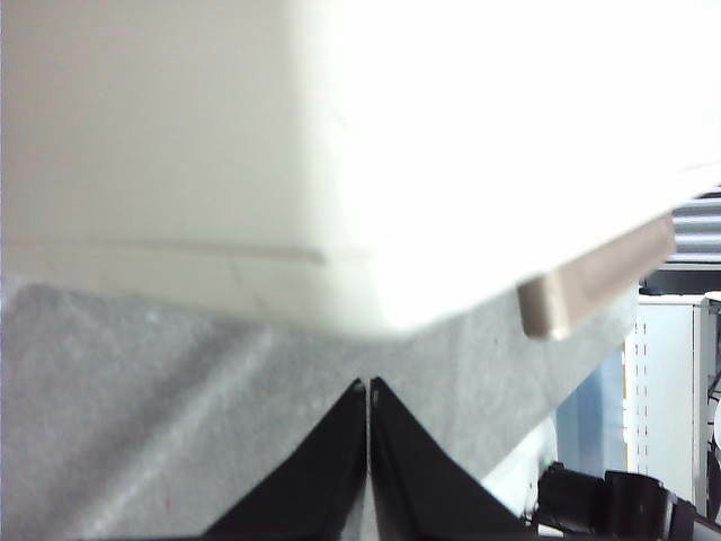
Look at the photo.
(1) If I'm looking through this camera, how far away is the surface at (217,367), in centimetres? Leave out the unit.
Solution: 28.0
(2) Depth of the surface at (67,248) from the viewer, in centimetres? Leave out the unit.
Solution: 13.1
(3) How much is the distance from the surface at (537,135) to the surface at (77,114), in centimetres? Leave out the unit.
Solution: 9.4
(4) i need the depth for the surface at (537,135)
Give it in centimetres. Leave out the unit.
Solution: 9.9
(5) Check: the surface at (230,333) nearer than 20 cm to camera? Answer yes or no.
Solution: no
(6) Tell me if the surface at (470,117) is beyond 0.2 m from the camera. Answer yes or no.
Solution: no
